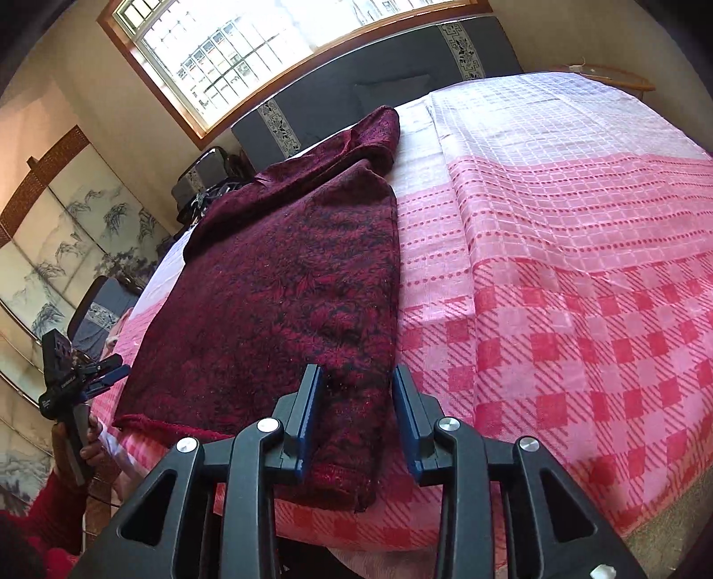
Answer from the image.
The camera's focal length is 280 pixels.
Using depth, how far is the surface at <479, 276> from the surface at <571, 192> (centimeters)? Somewhere around 11.5 cm.
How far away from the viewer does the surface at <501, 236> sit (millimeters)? Roughly 116 mm.
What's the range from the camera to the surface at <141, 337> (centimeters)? Estimated at 42.3 cm.
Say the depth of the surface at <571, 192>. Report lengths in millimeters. Looks like 132 mm.
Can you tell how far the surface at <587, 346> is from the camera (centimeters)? 7.6 cm from the camera.
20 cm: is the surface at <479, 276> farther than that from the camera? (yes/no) no
